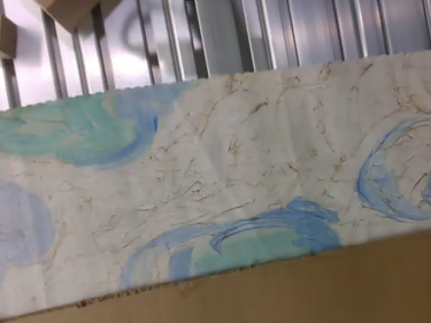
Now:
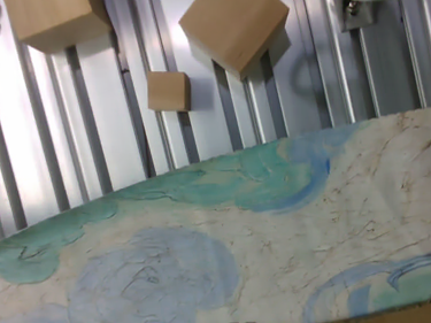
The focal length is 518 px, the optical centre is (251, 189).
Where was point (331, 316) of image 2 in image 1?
[151, 278]
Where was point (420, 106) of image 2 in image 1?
[251, 69]
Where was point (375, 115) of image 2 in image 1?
[205, 75]
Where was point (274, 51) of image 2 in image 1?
[105, 4]
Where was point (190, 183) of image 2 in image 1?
[8, 131]
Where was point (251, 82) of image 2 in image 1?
[80, 33]
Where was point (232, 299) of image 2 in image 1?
[46, 256]
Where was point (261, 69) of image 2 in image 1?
[92, 21]
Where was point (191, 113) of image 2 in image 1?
[16, 61]
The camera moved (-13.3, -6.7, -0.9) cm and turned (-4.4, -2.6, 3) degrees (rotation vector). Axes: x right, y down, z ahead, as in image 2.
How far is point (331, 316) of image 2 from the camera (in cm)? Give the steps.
Same point in image 1: (151, 278)
Lens distortion: small
Without the rotation = (151, 278) rotated by (4.4, 2.6, -3) degrees = (180, 241)
Disparity in x = 180 - 331 = -151 px
Pixels from centre = 180 - 251 = -71 px
Depth = (focal length * move right - pixels from centre * move ahead) / disparity = (518 * (-13.3) - (-71) * (-0.9)) / (-151) = (-6889.4 - 63.9) / (-151) = -6953.3 / (-151) = 46.0 cm
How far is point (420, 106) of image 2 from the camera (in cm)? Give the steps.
Same point in image 1: (251, 69)
Lens distortion: small
Without the rotation = (251, 69) rotated by (4.4, 2.6, -3) degrees = (267, 26)
Disparity in x = 267 - 420 = -153 px
Pixels from centre = 267 - 251 = 16 px
Depth = (focal length * move right - pixels from centre * move ahead) / disparity = (518 * (-13.3) - 16 * (-0.9)) / (-153) = (-6889.4 - (-14.4)) / (-153) = -6875 / (-153) = 44.9 cm
